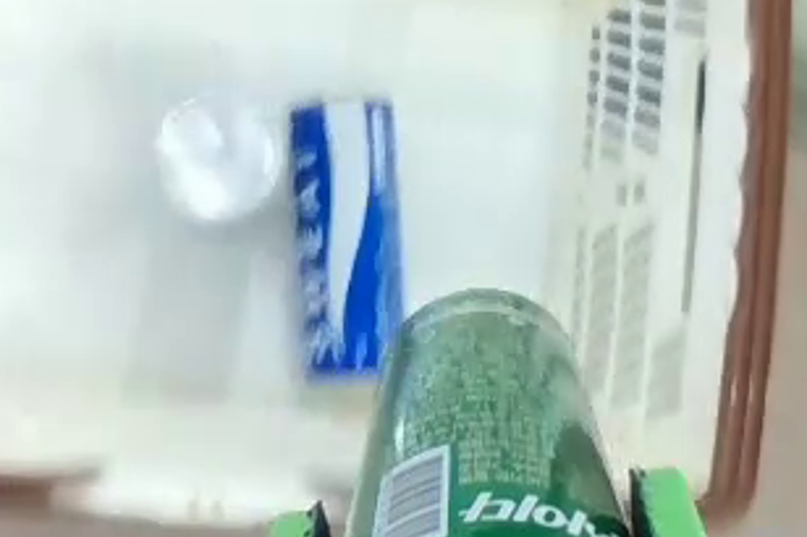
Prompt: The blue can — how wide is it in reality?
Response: 49 millimetres

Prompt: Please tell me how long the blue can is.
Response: 134 millimetres

